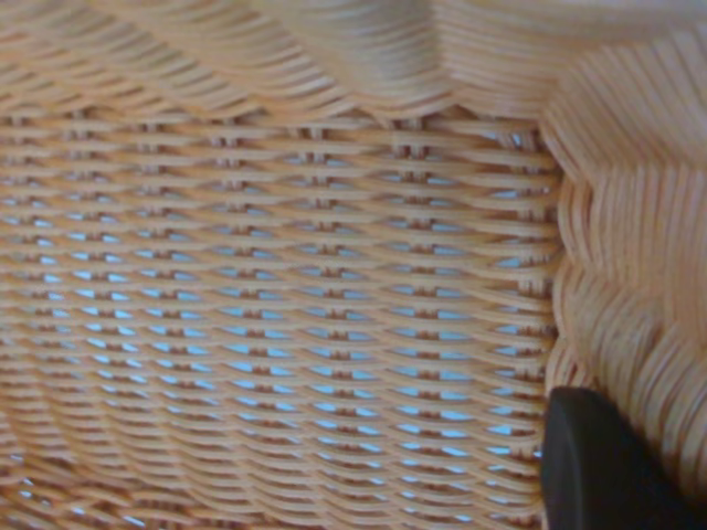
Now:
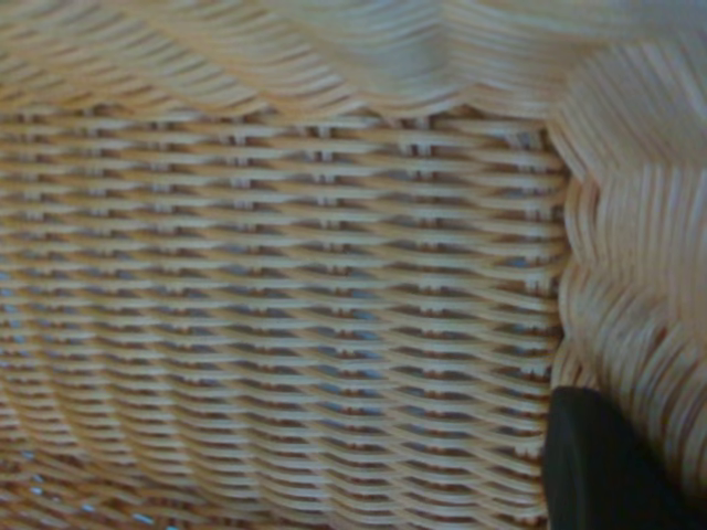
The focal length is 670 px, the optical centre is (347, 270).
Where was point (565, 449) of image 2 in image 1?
on the gripper
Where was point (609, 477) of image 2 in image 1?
on the gripper
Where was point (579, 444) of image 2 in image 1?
on the gripper
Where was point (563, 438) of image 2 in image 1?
on the gripper
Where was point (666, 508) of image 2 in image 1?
on the gripper
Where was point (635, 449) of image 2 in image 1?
on the gripper
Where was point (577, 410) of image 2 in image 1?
on the gripper
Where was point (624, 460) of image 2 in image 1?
on the gripper
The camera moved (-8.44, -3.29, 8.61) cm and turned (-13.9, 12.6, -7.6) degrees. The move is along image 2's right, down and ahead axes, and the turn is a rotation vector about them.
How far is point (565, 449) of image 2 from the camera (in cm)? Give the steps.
Same point in image 1: it moves with the camera, so can't triangulate
Estimated depth ~ 11.0 cm
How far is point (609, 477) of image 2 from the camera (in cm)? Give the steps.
Same point in image 1: it moves with the camera, so can't triangulate
Estimated depth ~ 9.4 cm
